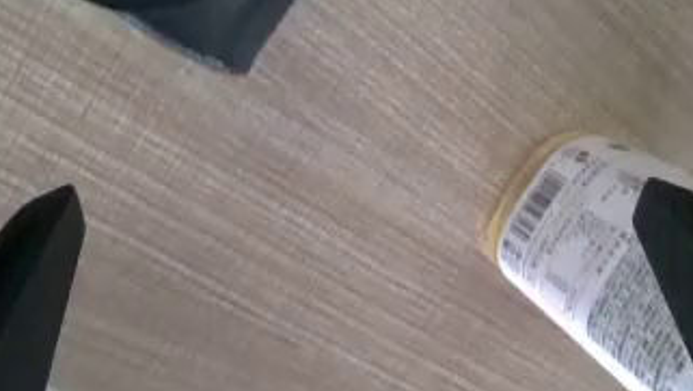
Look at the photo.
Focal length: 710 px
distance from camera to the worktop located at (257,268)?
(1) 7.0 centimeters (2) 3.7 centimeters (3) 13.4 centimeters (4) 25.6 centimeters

(4)

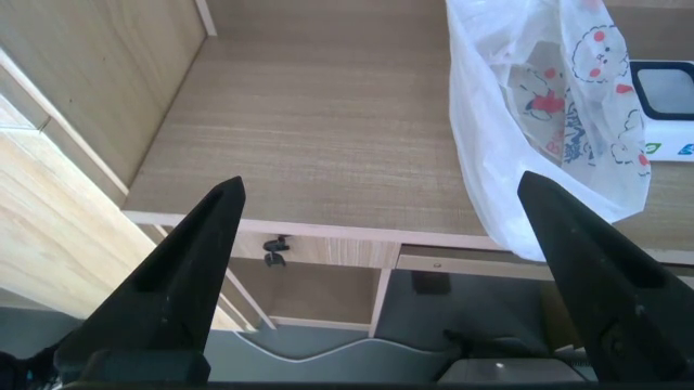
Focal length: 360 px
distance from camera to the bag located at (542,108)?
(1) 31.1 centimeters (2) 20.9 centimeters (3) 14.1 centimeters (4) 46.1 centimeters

(4)

